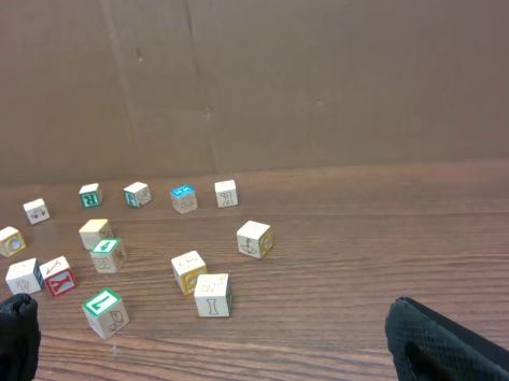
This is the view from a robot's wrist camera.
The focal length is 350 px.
Is the 0.023m opening of the gripper wide enough for the green-faced cube at x=108, y=253?
=> No
With an aperture of 0.05m, is the gripper too narrow for the wooden cube at x=102, y=307?
=> No
Which side of the image would the yellow-sided cube at x=188, y=266 move toward on its way to the green-faced cube at x=108, y=253, the left or the right?
=> left
For a robot that picked up the yellow-sided cube at x=188, y=266, which way would it carry it to reach the wooden cube at x=102, y=307, left or right in the frame?
=> left
